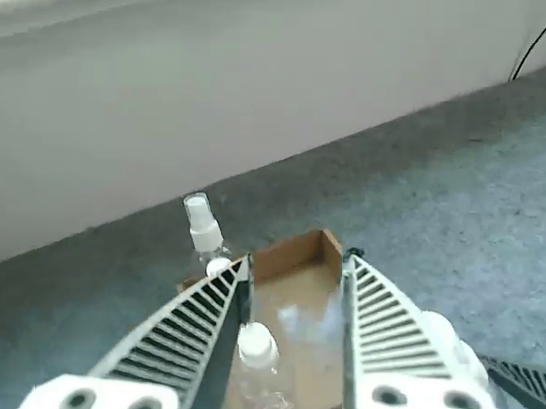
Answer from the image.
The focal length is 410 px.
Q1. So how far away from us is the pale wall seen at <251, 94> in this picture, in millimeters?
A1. about 474 millimeters

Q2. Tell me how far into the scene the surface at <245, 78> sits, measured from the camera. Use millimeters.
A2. about 458 millimeters

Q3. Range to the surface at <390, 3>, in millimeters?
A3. about 478 millimeters

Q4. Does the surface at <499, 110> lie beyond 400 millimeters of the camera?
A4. yes

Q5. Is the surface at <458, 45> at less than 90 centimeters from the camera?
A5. yes

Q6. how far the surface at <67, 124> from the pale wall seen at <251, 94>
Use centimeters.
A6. about 19.7 centimeters

